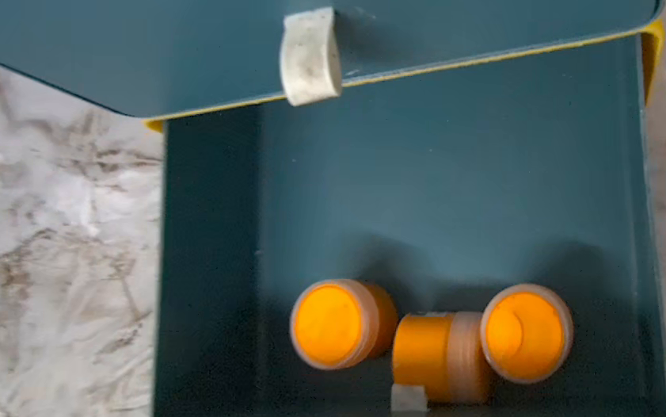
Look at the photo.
At what distance from the camera does point (x=561, y=399) appear? Round it.
20 centimeters
Say how far point (x=584, y=345) is from point (x=653, y=18). Round it.
12 centimeters
Find which of point (x=584, y=345) and point (x=353, y=203) lies farther from the camera.
point (x=353, y=203)
depth of point (x=653, y=18)
Round it.
13 centimeters
What's the 3D distance point (x=561, y=399) to point (x=146, y=247)? Round it.
23 centimeters
Depth order question: does point (x=97, y=55) come after point (x=212, y=365) going away from the camera?
nope
Give me the depth of point (x=146, y=247). Round it.
32 centimeters
Give me the direct distance from point (x=97, y=55) to point (x=353, y=203). Round it.
12 centimeters
